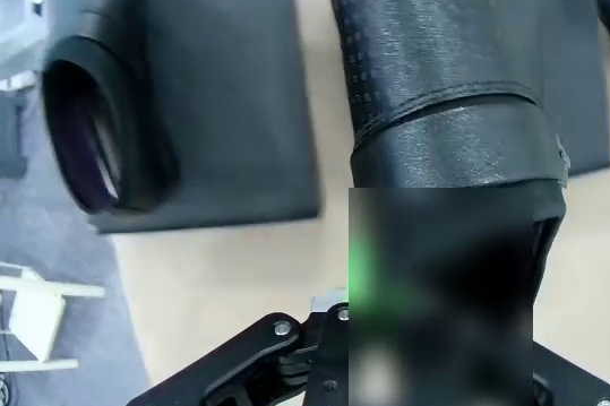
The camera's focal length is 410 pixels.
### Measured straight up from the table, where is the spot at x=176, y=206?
2.6 inches

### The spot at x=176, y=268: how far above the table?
0.0 inches

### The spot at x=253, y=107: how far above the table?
3.3 inches

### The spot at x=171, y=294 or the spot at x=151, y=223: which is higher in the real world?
the spot at x=151, y=223

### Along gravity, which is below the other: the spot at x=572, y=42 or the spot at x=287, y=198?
the spot at x=287, y=198

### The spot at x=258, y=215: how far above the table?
2.5 inches

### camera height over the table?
15.5 inches

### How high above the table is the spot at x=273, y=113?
3.2 inches

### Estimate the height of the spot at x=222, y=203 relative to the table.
2.6 inches

